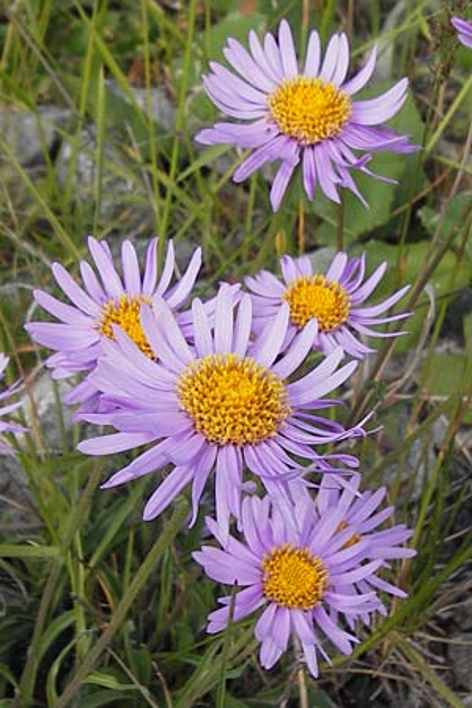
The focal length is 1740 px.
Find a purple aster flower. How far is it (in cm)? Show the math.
Location: (217, 405)
Opposite edges: (85, 414), (362, 433)
Span in the image = √((362 - 85)² + (433 - 414)²) = 278 px
Real span ≈ 3.6 cm
Depth = focal length × real span / span in the image = 1740 × 3.6 / 278 = 22.5 cm
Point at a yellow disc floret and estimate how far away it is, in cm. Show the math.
Location: (233, 400)
Opposite edges: (178, 379), (287, 417)
Span in the image = √((287 - 178)² + (417 - 379)²) = 115 px
Real span ≈ 1.5 cm
Depth = focal length × real span / span in the image = 1740 × 1.5 / 115 = 22.7 cm
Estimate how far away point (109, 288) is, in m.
0.254
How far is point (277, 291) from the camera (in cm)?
28.0
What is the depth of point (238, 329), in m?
0.238
